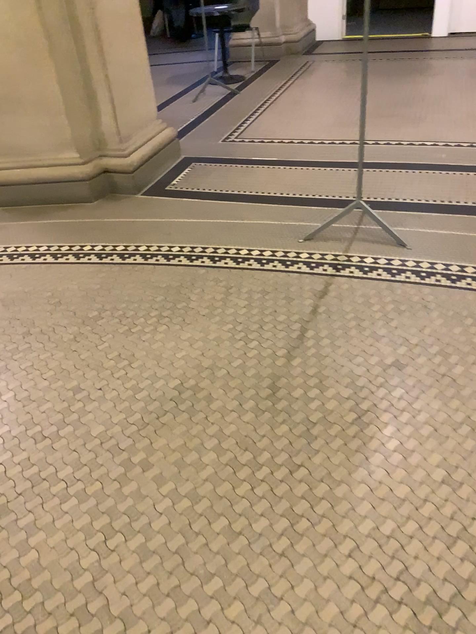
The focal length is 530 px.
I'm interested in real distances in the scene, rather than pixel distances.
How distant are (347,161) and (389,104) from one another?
129 cm

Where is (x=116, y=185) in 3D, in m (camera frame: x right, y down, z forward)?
(-0.78, -0.81, 3.42)

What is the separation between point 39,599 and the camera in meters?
1.31

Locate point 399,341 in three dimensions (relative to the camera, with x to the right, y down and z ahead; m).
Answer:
(0.61, 0.12, 1.99)

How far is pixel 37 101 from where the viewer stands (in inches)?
123

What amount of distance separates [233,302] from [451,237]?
1176 millimetres

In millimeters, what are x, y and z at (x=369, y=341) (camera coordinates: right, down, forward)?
(506, 121, 2008)

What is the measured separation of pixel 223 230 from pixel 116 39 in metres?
1.38

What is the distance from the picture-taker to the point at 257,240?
9.09ft

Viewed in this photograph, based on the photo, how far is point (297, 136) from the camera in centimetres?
412

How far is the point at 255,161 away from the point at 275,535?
2881 mm

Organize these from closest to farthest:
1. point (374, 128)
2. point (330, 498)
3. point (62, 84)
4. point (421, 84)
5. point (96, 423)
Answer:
1. point (330, 498)
2. point (96, 423)
3. point (62, 84)
4. point (374, 128)
5. point (421, 84)

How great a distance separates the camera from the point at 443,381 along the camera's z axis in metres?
1.80

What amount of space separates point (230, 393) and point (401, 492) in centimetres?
65

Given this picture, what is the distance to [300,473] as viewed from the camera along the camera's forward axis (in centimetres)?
155

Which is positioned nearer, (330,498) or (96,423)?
(330,498)

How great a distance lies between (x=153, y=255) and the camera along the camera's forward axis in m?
2.73

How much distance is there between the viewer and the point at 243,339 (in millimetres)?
2090

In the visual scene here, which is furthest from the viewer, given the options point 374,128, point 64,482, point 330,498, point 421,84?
point 421,84

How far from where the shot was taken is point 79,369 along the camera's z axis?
203 centimetres

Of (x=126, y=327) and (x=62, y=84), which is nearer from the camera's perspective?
(x=126, y=327)

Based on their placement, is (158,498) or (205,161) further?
(205,161)

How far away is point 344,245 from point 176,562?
1.76 metres
